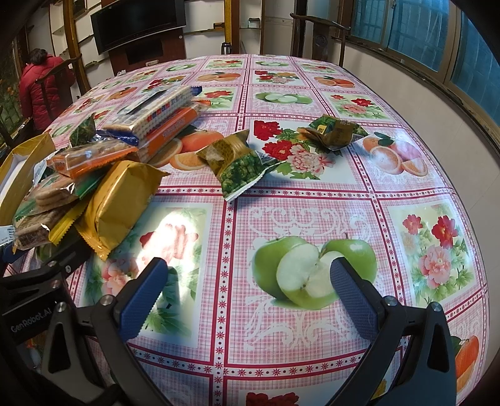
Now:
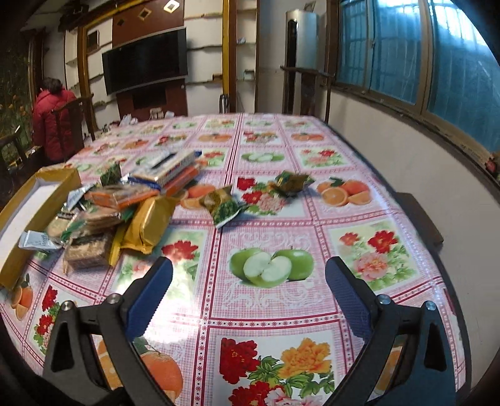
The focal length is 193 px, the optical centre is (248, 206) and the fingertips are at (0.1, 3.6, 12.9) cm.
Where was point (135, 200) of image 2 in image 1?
[98, 163]
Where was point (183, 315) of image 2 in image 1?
[183, 359]
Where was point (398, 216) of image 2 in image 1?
[455, 198]
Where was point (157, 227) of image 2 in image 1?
[125, 210]
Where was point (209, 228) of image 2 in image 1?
[214, 200]
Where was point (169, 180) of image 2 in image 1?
[153, 127]
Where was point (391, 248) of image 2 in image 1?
[454, 242]
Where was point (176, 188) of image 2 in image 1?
[164, 138]
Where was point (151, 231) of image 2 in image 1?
[112, 219]
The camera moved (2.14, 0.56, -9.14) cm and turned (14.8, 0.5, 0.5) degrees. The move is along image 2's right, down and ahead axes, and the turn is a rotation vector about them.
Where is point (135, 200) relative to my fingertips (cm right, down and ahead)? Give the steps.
Match in image 1: (98, 163)
Lens distortion: too large to triangulate
Depth by eye ≈ 20.9 cm
Right of the camera ≈ -14.0 cm
Down from the camera ≈ -0.7 cm
From the fingertips = (right, down, depth) - fingertips = (-14.0, -0.7, 20.9) - (0.1, 3.6, 12.9) = (-14.1, -4.3, 8.0) cm
Would the fingertips close on that exact spot? no
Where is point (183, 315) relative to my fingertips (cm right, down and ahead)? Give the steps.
Match in image 1: (183, 359)
Lens distortion: too large to triangulate
Depth by eye ≈ 14.4 cm
Right of the camera ≈ -5.7 cm
Down from the camera ≈ 9.7 cm
From the fingertips = (right, down, depth) - fingertips = (-5.7, 9.7, 14.4) - (0.1, 3.6, 12.9) = (-5.8, 6.1, 1.5) cm
Would the fingertips close on that exact spot? no
